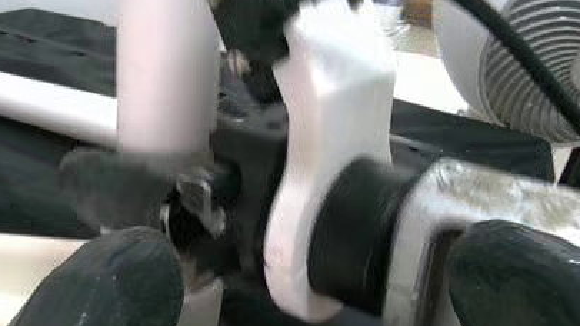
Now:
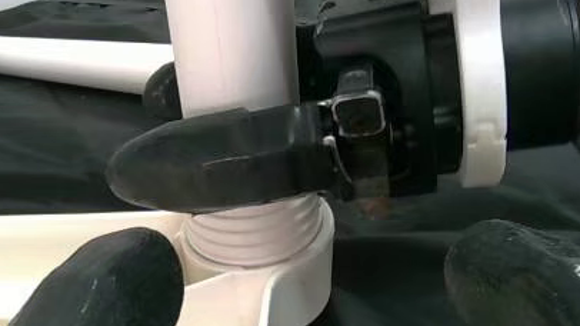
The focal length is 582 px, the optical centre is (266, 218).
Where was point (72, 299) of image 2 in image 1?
on the gripper
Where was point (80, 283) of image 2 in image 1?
on the gripper
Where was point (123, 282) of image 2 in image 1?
on the gripper
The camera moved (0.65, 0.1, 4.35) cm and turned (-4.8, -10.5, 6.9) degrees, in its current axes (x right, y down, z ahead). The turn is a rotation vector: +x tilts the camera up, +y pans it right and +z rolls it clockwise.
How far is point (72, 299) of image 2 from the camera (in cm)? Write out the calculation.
In image 1: it moves with the camera, so can't triangulate
Estimated depth ≈ 7.0 cm
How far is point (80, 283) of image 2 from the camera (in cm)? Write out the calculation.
In image 1: it moves with the camera, so can't triangulate
Estimated depth ≈ 7.3 cm
